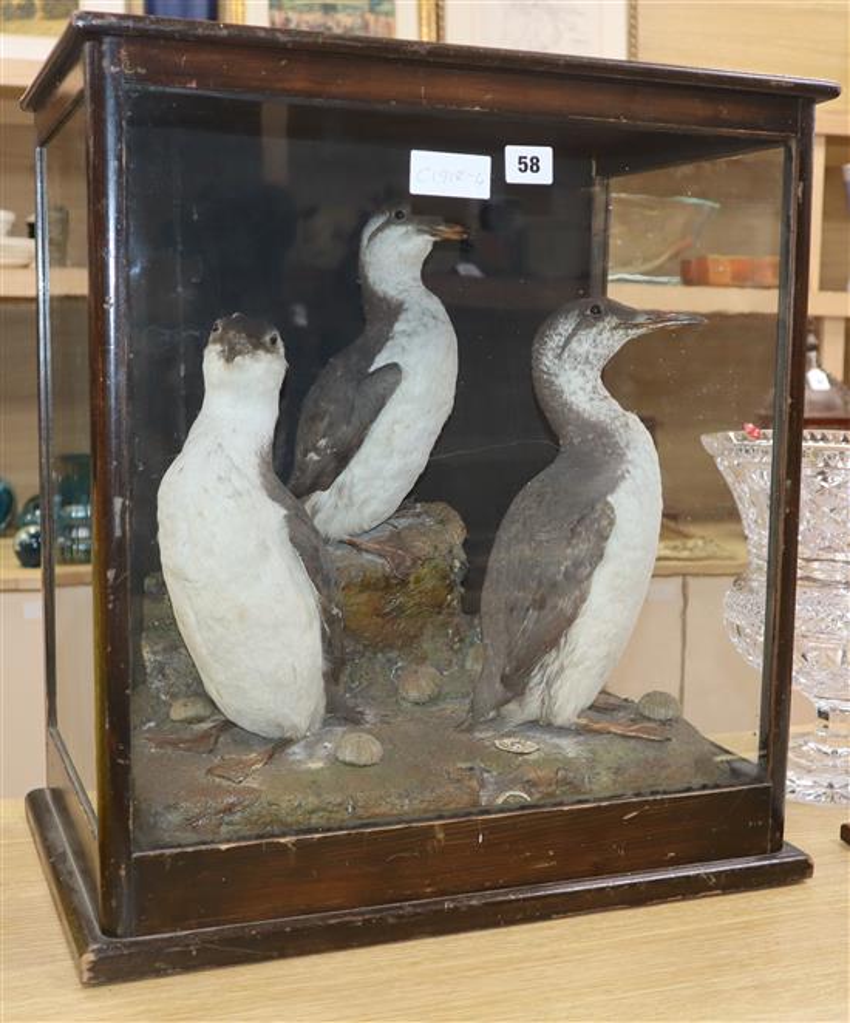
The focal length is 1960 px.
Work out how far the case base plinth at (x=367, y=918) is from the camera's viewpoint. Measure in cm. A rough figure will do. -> 139
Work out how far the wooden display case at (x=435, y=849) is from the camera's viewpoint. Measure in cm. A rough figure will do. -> 142
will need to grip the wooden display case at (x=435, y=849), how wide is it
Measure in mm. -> 640
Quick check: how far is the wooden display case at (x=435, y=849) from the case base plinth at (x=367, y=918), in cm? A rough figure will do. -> 7
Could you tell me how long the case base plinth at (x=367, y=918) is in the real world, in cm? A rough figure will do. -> 53
